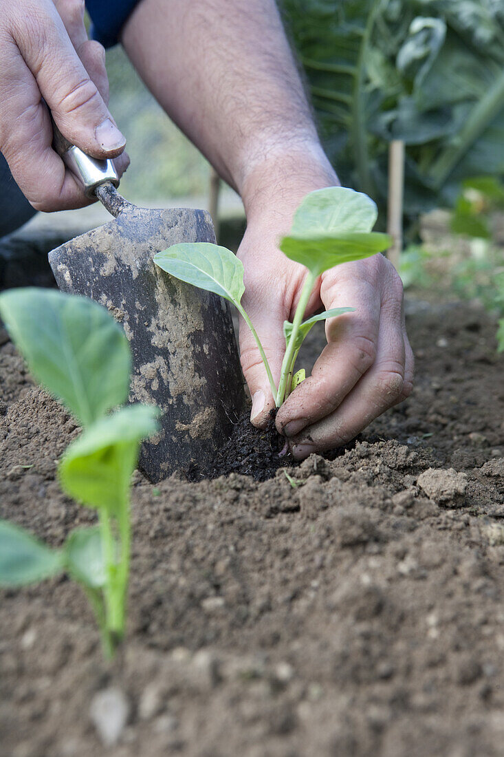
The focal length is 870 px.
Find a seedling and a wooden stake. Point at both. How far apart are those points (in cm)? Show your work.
Seedling: pixel (307, 243), depth ~ 40.5 cm
Wooden stake: pixel (396, 198), depth ~ 100.8 cm
Difference in the image plane ~ 20.2 cm
Depth difference = 100.8 - 40.5 = 60.3 cm
Straight-line distance = sqrt(difference in the image plane**2 + depth difference**2) = sqrt(20.2**2 + 60.3**2) = 63.6 cm
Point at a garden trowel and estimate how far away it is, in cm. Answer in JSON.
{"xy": [157, 320], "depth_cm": 49.3}
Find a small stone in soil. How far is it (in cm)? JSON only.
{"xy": [109, 714], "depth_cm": 31.2}
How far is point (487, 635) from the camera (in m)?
0.357
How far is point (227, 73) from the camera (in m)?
0.694
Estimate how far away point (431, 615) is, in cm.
35.9
